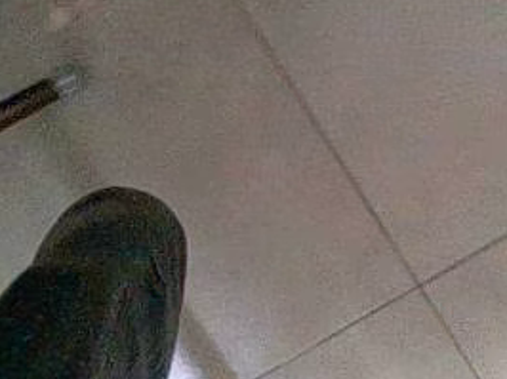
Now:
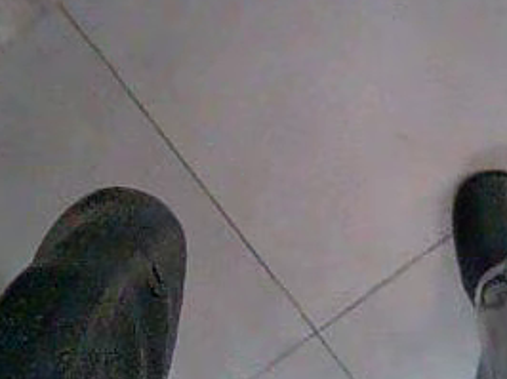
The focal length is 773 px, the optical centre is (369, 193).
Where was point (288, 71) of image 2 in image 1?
[420, 20]
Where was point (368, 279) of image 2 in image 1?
[479, 237]
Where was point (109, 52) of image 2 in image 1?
out of view
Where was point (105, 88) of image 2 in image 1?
[234, 23]
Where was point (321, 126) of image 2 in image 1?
[448, 79]
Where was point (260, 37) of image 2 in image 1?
out of view
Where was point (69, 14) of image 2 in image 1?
out of view
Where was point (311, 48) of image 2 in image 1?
out of view
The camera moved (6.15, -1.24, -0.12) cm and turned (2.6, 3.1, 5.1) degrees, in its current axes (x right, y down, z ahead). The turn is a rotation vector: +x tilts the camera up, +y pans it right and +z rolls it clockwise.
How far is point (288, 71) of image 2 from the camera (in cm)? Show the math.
In image 1: (420, 20)
Lens distortion: small
Without the rotation = (420, 20) rotated by (-2.6, -3.1, -5.1) degrees = (364, 55)
Parallax in x = 364 - 288 = 76 px
Pixels from centre = 364 - 369 = -5 px
Depth = (focal length × move right - pixels from centre × move ahead) / parallax = (773 × 6.15 - (-5) × (-0.12)) / 76 = (4753.95 - 0.6) / 76 = 4753.35 / 76 = 62.5 cm
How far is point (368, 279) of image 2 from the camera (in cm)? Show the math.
In image 1: (479, 237)
Lens distortion: small
Without the rotation = (479, 237) rotated by (-2.6, -3.1, -5.1) degrees = (442, 264)
Parallax in x = 442 - 368 = 74 px
Pixels from centre = 442 - 369 = 73 px
Depth = (focal length × move right - pixels from centre × move ahead) / parallax = (773 × 6.15 - 73 × (-0.12)) / 74 = (4753.95 - (-8.76)) / 74 = 4762.71 / 74 = 64.4 cm
